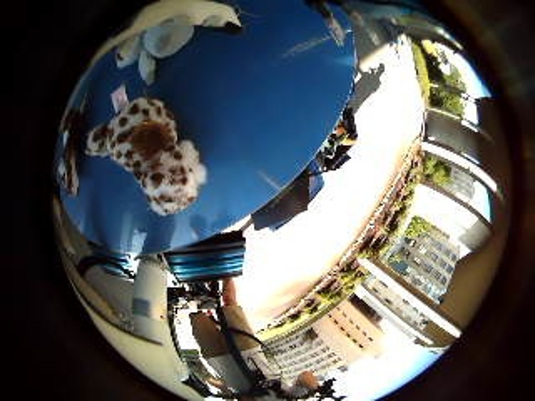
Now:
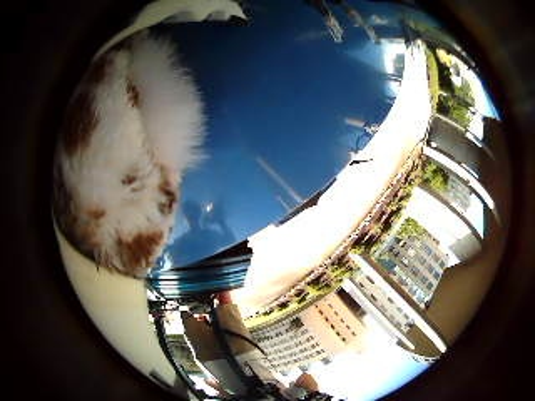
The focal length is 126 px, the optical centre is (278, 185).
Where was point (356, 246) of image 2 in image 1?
[364, 250]
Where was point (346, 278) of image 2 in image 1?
[358, 284]
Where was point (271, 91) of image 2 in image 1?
[236, 153]
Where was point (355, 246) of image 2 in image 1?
[362, 250]
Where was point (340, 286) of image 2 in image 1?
[353, 293]
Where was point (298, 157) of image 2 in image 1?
[255, 178]
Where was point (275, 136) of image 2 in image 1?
[241, 170]
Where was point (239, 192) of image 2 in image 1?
[229, 196]
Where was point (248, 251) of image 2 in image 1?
[242, 240]
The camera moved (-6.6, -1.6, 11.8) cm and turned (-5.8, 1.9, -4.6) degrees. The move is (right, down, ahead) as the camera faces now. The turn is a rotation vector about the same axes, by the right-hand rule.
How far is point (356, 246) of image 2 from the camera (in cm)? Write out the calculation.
Same point in image 1: (364, 250)
Lens distortion: too large to triangulate
Depth ≈ 387.0 cm
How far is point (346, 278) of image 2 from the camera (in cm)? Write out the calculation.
Same point in image 1: (358, 284)
Lens distortion: too large to triangulate
Depth ≈ 460.2 cm
